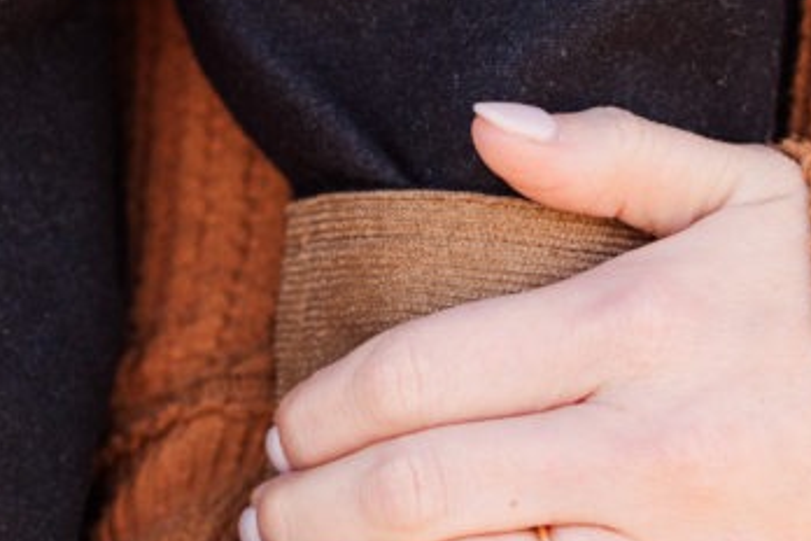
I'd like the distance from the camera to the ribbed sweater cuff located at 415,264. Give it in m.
0.806
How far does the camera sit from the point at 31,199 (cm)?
81.1
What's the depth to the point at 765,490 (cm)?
77.9
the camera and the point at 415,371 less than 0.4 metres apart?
no
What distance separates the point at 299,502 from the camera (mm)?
808
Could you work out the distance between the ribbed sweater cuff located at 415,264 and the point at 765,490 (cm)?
10.3
